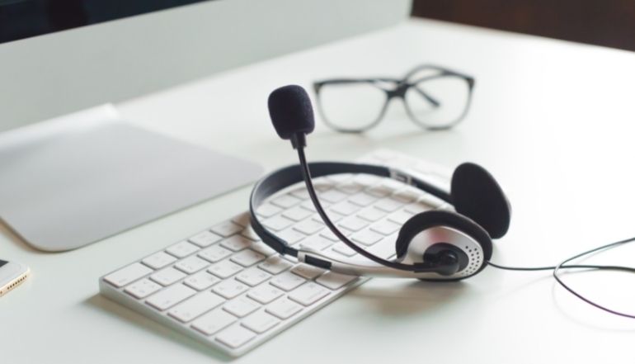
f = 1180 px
> Figure out the length of the silver ear cup at <445, 238>. Answer in centimetres.
5.0
> how long is the eyeglasses
Answer in centimetres.
15.1
> So which is further, the headset headband or the keyboard at <267, 281>?
headset headband
> The black ear cushion at <439, 221>, length end to end? Answer in centimetres.
5.7
> Depth reading at the silver ear cup at <445, 238>? Answer in centimetres.
78.3
